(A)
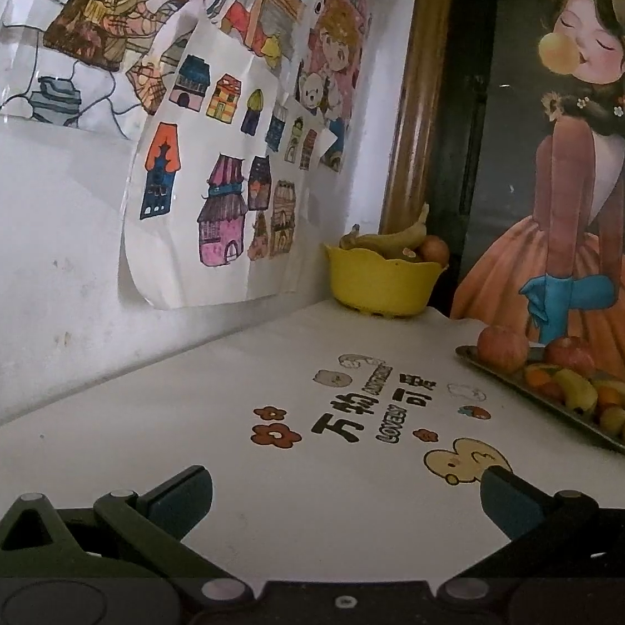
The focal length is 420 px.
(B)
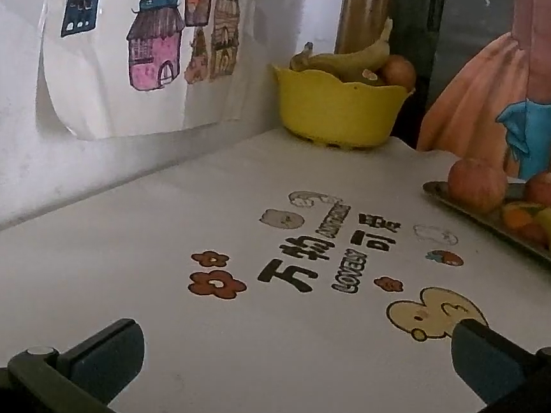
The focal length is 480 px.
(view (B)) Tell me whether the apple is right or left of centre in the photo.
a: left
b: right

b

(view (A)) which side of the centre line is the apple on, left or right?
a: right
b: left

a

